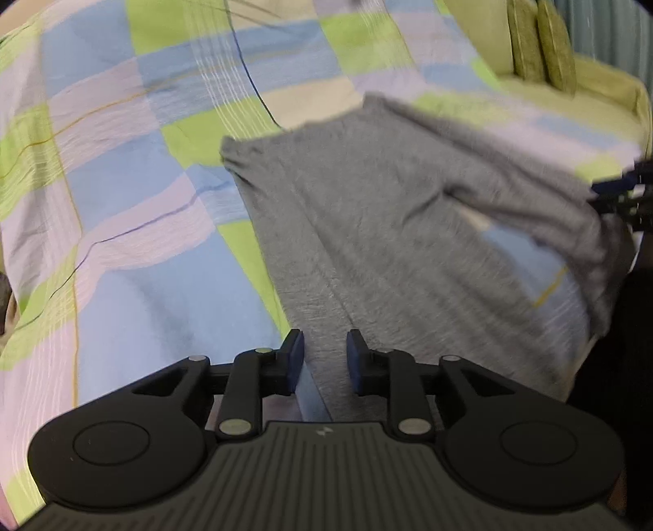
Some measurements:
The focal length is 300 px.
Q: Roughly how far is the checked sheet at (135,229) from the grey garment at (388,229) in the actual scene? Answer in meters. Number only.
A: 0.27
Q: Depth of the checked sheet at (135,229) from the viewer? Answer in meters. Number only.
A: 0.29
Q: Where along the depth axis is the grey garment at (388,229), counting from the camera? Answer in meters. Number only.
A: 0.23
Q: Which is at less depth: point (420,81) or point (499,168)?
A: point (499,168)
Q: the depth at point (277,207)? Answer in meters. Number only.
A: 0.26
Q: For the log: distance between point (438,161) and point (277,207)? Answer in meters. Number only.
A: 0.17
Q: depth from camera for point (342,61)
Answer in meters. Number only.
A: 0.49
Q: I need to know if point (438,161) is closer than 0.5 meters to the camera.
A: yep
